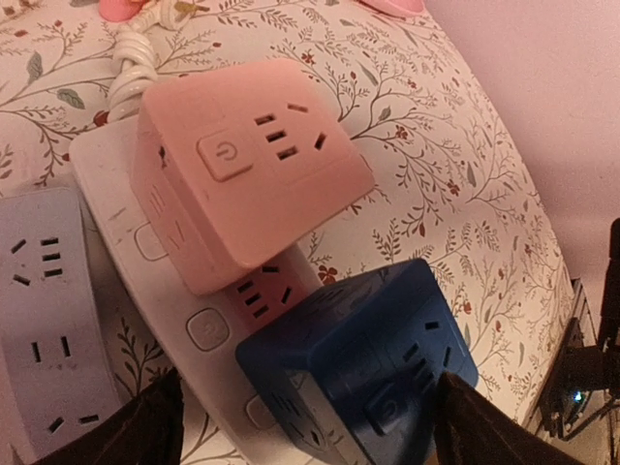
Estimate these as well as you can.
Depth estimate for the dark blue cube at (358,368), please. Report lengths in centimeters. Format: JSON
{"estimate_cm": 8.4}
Tell me the distance from the camera to the white power strip at (178,292). Report lengths in centimeters. Format: JSON
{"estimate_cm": 12.3}
Please estimate how far the white power strip at (178,292) lies from the dark blue cube at (358,368). Report lengths in centimeters. Format: JSON
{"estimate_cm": 7.7}
Which is the more distant of the spot at (144,369) and the spot at (252,237)? Format: JSON
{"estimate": "spot at (144,369)"}
Depth to the spot at (267,341), please. Report lengths in centimeters. Format: JSON
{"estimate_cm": 10.8}
What's the camera's distance to the spot at (128,397)? Report lengths in centimeters. Format: JSON
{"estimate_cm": 12.1}
How far are the spot at (267,341) and the spot at (128,397) from each other? Report lengths in centimeters. Format: JSON
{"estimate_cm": 7.9}
